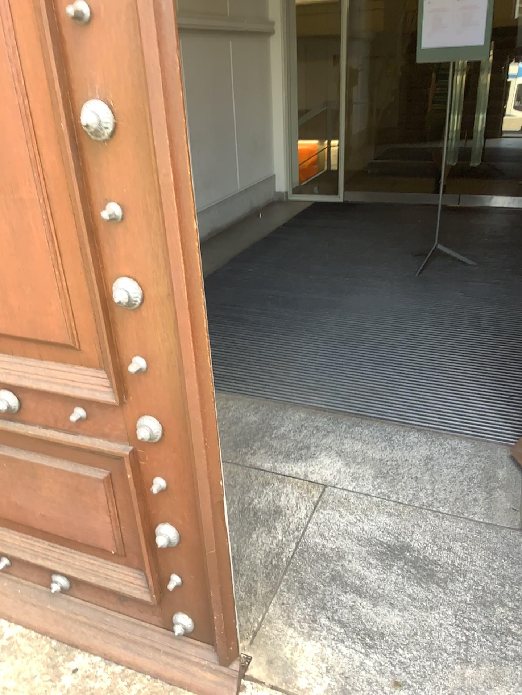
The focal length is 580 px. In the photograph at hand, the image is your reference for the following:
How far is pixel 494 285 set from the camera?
4051mm

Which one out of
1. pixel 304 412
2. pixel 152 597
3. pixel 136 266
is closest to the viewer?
pixel 136 266

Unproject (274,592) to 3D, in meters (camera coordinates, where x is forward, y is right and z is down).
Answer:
(1.75, 0.04, 0.76)

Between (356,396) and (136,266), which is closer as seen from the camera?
(136,266)

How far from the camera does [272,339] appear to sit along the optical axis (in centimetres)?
341

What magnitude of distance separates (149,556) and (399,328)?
2.40 meters

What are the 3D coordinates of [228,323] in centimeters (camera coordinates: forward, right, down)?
(367, -20, -11)

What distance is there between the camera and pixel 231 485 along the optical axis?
220 cm

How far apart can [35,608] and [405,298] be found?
9.72ft

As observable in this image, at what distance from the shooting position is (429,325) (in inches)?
137

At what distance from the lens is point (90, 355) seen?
1.23 meters

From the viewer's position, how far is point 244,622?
1.66 metres

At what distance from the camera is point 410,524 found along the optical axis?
1982 millimetres

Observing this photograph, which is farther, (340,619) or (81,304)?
(340,619)

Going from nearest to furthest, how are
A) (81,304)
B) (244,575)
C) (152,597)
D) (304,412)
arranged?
(81,304) → (152,597) → (244,575) → (304,412)

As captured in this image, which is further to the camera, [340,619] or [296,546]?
[296,546]

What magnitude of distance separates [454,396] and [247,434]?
101 cm

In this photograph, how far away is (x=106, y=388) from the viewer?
1.24m

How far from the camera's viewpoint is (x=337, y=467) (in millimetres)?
2287

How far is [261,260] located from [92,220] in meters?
3.70

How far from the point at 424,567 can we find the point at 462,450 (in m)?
0.67

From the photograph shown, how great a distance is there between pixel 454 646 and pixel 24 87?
168 centimetres

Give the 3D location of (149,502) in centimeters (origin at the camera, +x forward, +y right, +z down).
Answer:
(135, -26, 38)
